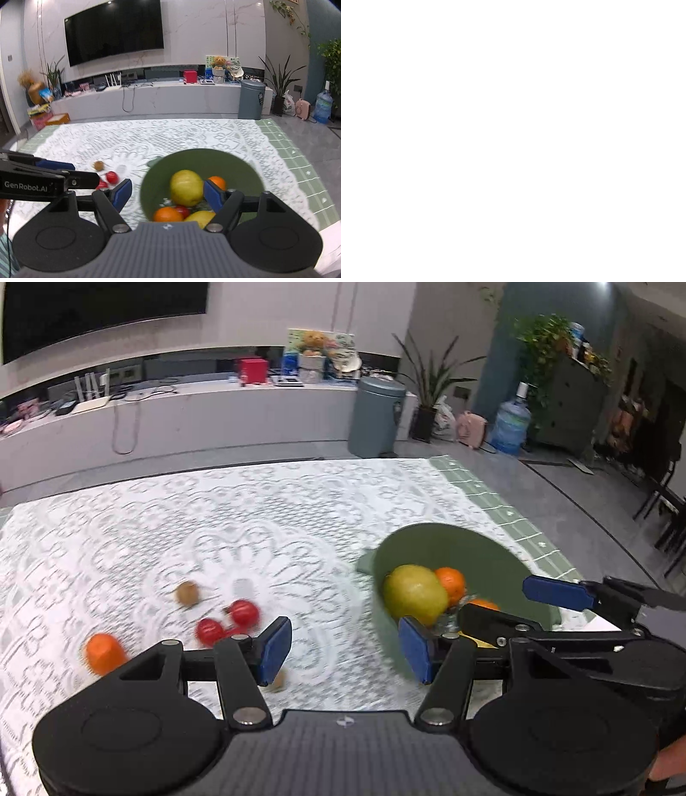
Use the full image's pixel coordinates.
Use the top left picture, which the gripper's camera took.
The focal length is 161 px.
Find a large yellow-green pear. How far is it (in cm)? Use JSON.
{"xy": [186, 186], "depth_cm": 26.4}
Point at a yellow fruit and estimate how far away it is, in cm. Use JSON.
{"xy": [200, 216], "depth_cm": 21.0}
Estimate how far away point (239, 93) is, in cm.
148.5
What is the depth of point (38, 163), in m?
0.144
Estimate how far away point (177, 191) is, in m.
0.265
